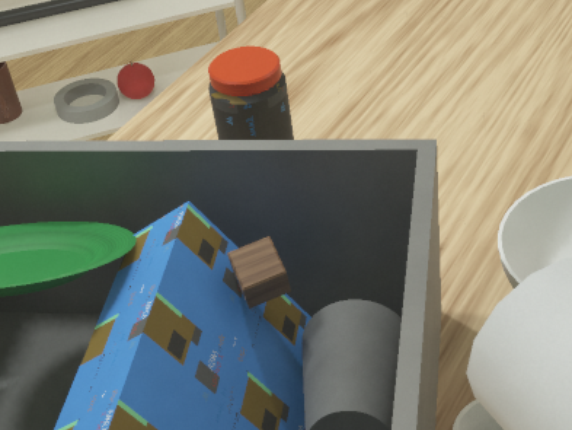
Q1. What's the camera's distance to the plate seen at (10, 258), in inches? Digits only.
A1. 28.9

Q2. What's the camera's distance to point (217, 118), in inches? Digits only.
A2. 36.7

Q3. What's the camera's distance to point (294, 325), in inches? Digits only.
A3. 28.9

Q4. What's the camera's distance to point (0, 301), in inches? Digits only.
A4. 34.4

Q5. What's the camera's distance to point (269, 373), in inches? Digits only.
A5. 27.0

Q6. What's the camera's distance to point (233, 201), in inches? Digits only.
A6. 30.1

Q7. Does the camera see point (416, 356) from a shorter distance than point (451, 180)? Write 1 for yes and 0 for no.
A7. 1

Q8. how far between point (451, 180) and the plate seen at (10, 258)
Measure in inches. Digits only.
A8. 16.5

